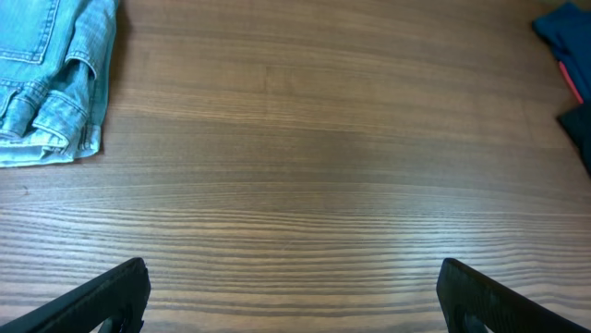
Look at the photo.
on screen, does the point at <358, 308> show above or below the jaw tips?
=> In the image, the point at <358, 308> is below the jaw tips.
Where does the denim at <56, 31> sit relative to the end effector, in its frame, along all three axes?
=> 27.7 cm left, 6.2 cm up and 30.5 cm forward in the gripper frame.
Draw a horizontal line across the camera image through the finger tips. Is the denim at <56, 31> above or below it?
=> The denim at <56, 31> appears above the finger tips in the camera image.
